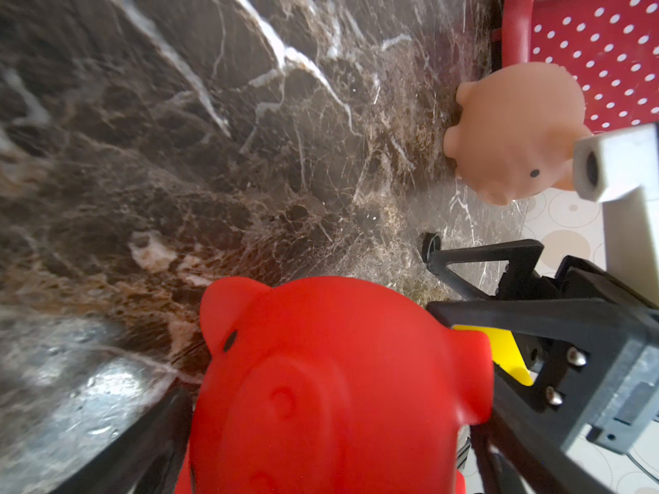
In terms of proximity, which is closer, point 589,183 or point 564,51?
point 589,183

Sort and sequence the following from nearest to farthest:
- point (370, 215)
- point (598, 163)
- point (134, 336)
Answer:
point (134, 336), point (598, 163), point (370, 215)

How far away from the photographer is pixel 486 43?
0.32m

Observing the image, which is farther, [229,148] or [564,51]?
[564,51]

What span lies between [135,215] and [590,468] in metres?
0.93

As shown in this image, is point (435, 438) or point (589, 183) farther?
point (589, 183)

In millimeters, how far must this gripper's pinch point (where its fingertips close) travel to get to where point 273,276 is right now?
73

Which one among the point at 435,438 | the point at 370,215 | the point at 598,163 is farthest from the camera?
the point at 370,215

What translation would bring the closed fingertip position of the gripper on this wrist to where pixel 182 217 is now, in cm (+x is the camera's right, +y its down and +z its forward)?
(-5.9, -6.2, 1.7)

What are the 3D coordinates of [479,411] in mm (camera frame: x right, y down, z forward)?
(43, 44, 79)

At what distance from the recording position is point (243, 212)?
0.13 meters

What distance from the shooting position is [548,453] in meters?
0.07

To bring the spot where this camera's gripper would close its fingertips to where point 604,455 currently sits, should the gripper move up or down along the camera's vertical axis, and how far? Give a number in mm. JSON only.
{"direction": "down", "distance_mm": 369}

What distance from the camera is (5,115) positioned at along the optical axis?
2.93 inches

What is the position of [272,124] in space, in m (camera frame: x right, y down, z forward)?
(-0.028, -0.056, 0.135)

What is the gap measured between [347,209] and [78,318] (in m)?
0.14

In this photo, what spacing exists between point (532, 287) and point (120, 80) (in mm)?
265

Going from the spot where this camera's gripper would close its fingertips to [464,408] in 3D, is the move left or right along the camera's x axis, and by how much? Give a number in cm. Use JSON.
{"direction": "right", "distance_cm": 3.9}

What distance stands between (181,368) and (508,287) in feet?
0.74

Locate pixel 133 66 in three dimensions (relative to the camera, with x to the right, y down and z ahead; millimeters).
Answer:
(-66, -57, 92)

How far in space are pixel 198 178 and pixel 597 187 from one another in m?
0.19

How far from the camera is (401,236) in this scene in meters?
0.25

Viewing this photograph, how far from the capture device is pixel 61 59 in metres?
0.08

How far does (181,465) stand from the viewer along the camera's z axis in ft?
0.29

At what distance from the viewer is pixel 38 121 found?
7.9cm

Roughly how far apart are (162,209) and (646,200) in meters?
0.21

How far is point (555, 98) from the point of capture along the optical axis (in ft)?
0.74
